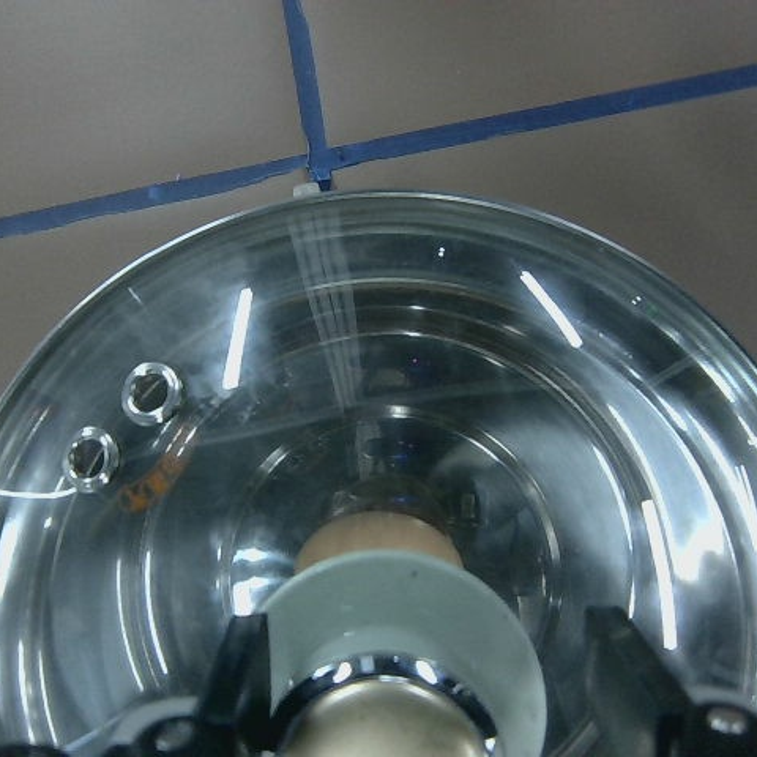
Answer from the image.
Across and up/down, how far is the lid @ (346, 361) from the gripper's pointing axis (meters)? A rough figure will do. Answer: left: 0.02; up: 0.06
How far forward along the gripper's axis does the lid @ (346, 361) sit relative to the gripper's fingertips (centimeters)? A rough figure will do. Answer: 7
